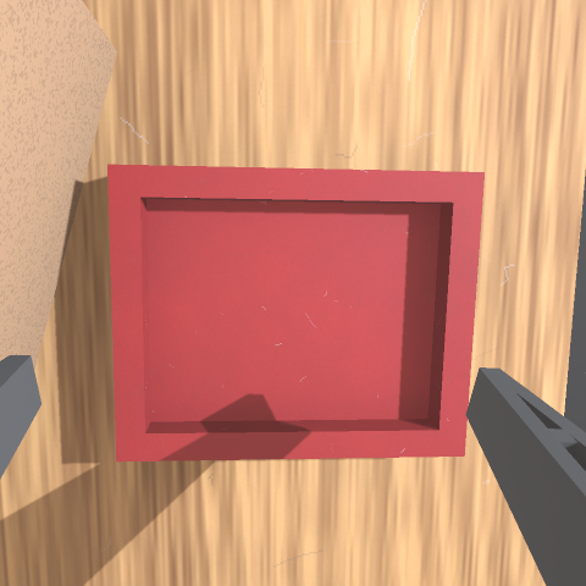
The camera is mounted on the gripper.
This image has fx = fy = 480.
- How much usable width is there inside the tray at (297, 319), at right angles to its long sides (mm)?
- 63 mm
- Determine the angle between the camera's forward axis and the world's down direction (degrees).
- 10 degrees
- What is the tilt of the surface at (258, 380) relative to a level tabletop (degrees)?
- 0 degrees
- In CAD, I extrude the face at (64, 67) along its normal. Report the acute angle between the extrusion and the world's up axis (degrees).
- 90 degrees
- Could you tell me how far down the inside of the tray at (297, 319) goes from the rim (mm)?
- 8 mm
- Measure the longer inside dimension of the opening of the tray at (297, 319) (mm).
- 81 mm
